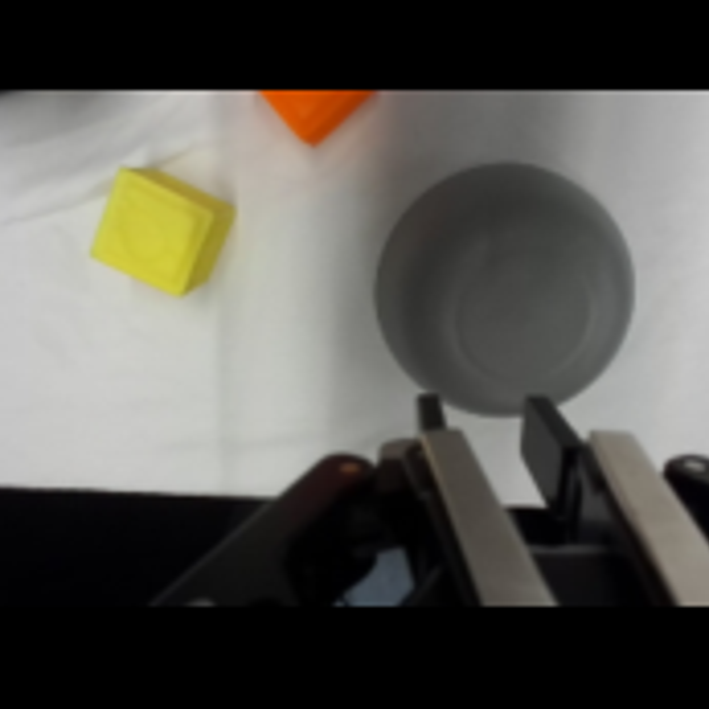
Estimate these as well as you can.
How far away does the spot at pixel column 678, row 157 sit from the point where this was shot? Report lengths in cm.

~31.1 centimeters.

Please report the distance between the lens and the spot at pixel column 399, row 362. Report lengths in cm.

~33.3 centimeters.

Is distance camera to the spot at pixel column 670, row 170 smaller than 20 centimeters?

No.

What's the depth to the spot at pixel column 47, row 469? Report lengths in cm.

~39.4 centimeters.

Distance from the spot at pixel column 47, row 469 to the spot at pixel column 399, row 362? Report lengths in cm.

~28.3 centimeters.

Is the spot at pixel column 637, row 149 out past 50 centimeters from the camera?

No.

